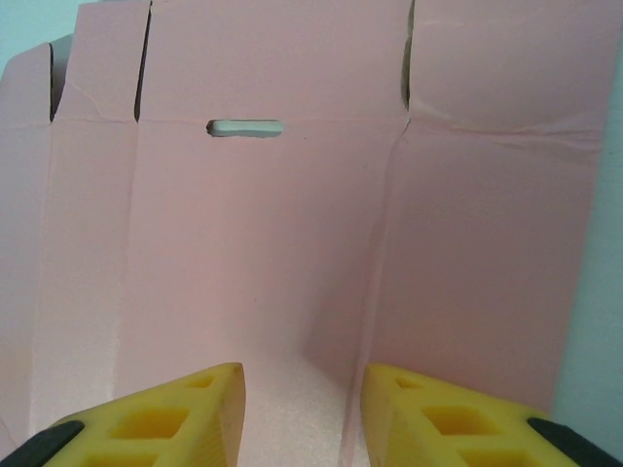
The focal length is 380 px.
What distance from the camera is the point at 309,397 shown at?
0.348 ft

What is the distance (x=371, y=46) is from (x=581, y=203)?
2.51 inches

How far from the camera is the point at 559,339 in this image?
7.9 cm

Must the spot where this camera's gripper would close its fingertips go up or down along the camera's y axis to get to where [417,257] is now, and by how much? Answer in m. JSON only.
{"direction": "up", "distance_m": 0.030}

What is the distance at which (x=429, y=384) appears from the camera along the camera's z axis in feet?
0.255

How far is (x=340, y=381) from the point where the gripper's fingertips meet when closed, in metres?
0.011

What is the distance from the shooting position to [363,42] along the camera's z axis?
0.102m

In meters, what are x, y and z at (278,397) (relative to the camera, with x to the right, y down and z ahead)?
(-0.010, 0.048, 0.110)

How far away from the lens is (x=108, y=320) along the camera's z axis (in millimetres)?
149

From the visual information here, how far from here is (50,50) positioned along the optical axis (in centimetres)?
17.2

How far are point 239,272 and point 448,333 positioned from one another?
0.063 m

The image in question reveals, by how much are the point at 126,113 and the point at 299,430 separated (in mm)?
129

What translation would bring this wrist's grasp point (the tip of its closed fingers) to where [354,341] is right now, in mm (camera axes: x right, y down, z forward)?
(10, -7, 6)

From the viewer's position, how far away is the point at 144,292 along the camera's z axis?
0.139 metres

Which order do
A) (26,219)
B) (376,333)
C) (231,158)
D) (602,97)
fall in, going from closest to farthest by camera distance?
(602,97) < (376,333) < (231,158) < (26,219)

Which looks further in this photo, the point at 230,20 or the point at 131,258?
the point at 131,258

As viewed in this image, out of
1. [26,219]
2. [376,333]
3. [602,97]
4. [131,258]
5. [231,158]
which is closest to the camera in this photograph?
[602,97]

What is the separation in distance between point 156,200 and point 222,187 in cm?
3.1

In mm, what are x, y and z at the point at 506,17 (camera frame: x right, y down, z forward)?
(44, -49, 85)

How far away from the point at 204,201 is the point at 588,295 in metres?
0.107

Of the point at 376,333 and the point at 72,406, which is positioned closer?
the point at 376,333

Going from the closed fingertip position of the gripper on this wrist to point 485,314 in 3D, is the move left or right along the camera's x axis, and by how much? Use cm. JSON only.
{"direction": "right", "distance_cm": 3.8}

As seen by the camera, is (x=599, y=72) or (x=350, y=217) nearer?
(x=599, y=72)

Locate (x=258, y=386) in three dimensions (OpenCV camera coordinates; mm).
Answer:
(-16, 46, 114)

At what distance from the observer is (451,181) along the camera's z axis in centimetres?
9.0

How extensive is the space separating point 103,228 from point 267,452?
10.5 cm

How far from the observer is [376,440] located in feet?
0.285
